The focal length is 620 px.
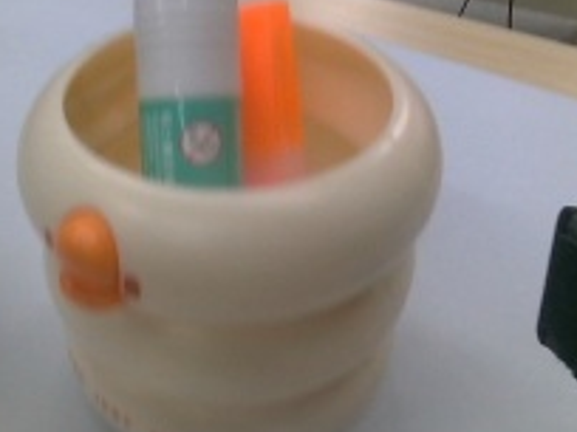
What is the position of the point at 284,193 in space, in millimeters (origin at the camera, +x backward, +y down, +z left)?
(-118, -4, 1)

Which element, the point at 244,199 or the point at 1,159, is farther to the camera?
the point at 1,159

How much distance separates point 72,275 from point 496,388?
142 millimetres

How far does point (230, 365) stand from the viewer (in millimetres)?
139

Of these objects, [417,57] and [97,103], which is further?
[417,57]

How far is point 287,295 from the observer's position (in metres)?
0.123

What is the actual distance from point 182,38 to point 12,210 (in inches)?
5.80

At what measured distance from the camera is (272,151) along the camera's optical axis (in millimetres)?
161

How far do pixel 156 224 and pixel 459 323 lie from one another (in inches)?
5.48

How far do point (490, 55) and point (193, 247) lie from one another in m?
0.345

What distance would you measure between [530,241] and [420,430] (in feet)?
0.323

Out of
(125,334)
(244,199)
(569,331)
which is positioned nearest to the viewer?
(569,331)

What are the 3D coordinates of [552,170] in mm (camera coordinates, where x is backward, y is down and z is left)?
(-286, -20, -114)

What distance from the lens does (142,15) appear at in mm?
136

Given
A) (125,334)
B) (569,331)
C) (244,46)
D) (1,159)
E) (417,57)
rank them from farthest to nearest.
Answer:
(417,57)
(1,159)
(244,46)
(125,334)
(569,331)

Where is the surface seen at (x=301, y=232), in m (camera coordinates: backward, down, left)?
(-0.118, 0.003, -0.002)

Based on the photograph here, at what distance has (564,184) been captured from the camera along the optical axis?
0.279m

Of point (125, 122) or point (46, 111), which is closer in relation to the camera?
point (46, 111)

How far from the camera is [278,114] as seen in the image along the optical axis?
162mm

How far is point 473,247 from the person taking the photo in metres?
0.248

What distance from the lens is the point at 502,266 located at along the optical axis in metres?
0.241

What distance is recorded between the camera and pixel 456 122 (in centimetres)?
30.9

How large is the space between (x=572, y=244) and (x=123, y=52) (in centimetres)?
11.9
